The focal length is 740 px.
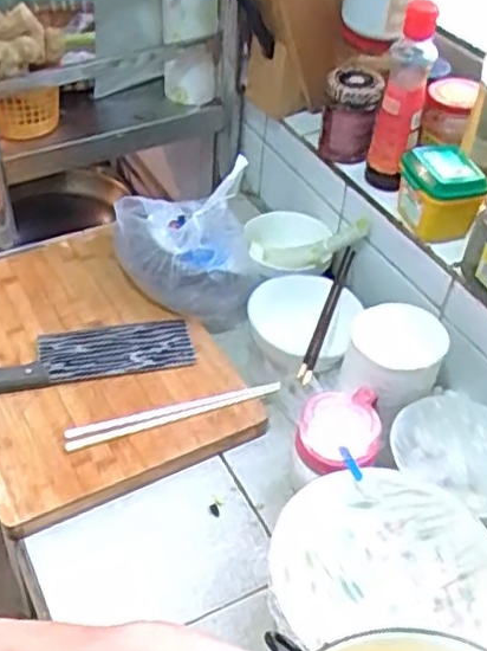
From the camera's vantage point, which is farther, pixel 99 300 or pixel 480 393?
pixel 99 300

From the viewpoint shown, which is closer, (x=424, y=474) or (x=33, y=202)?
(x=424, y=474)

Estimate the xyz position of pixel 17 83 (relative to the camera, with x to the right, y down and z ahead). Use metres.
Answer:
(-0.278, -0.297, 0.904)

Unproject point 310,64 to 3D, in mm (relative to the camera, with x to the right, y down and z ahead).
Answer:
(82, -323, 932)

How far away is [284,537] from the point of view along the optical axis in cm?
65.2

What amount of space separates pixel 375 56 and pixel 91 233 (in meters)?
0.42

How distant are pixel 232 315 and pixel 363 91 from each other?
0.986 feet

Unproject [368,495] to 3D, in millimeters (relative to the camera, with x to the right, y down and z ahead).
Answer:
(114, 155, 685)

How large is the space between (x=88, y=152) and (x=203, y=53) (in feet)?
0.66

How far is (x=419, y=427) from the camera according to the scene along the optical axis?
762mm

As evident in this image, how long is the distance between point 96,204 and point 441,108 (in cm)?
81.2

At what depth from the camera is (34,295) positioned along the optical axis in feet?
3.11

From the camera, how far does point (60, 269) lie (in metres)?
0.96

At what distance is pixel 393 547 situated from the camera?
0.67 m

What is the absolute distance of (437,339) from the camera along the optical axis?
0.76 m

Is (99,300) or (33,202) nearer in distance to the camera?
(99,300)

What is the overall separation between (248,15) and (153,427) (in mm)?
519

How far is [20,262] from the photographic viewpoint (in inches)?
37.10

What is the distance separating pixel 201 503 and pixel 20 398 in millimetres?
229

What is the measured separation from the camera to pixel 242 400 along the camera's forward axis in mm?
815

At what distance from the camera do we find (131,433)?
773mm

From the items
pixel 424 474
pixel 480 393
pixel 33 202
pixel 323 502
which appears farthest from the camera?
pixel 33 202

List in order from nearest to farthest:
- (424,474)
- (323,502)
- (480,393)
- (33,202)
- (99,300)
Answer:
(323,502)
(424,474)
(480,393)
(99,300)
(33,202)
